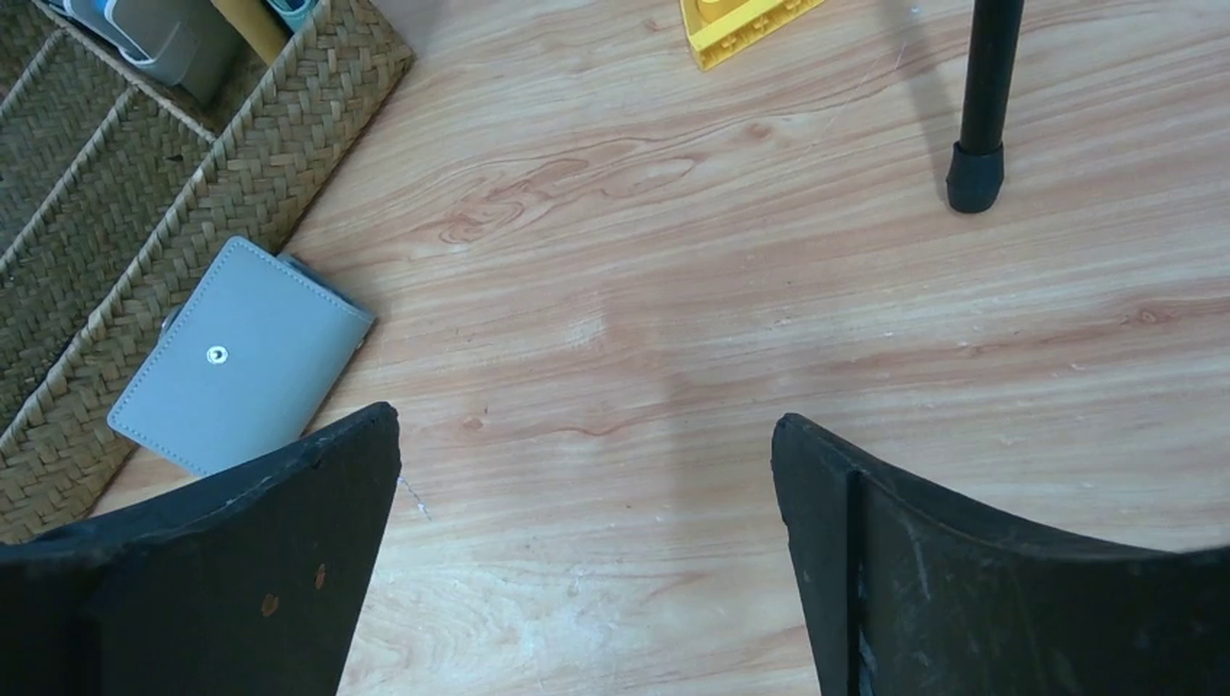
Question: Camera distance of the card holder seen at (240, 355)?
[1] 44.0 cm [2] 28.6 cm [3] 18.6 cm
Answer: 2

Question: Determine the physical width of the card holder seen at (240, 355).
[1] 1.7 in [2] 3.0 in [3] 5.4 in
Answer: 2

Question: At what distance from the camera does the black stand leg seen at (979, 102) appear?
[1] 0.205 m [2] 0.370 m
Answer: 1

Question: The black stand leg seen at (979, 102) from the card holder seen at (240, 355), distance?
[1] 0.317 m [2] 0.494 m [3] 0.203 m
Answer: 1

